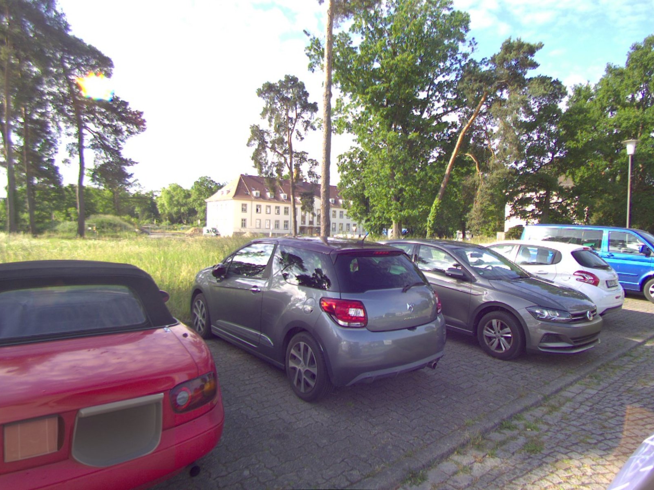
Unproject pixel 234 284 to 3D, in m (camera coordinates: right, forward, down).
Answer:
(-1.11, 4.89, 0.46)

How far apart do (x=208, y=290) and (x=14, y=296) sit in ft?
7.93

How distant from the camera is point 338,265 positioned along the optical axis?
3680 mm

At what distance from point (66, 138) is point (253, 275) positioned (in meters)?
40.5

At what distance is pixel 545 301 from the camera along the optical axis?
16.3 ft

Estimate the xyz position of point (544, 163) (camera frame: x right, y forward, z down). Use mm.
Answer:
(25928, 47885, -9342)

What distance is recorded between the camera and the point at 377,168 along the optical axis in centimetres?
4387

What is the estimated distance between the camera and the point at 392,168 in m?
44.1

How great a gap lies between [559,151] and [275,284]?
190ft

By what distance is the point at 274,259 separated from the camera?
4.40 m

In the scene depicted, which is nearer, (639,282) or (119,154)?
(639,282)

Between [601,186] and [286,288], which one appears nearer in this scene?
[286,288]

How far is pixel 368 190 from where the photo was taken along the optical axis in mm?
44681

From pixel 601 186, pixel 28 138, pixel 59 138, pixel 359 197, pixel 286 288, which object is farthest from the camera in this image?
pixel 359 197

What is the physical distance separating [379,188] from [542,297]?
4014cm

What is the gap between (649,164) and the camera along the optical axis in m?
46.8

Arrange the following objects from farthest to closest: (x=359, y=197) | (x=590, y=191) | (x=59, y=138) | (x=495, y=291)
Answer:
(x=359, y=197), (x=590, y=191), (x=59, y=138), (x=495, y=291)

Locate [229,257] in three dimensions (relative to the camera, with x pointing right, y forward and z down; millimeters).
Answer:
(-1243, 5203, 146)

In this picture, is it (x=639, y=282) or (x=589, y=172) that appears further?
(x=589, y=172)

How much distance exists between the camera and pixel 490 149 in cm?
4042

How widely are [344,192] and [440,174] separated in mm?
28728

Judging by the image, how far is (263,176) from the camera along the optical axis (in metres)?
53.3

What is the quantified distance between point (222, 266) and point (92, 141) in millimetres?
45108
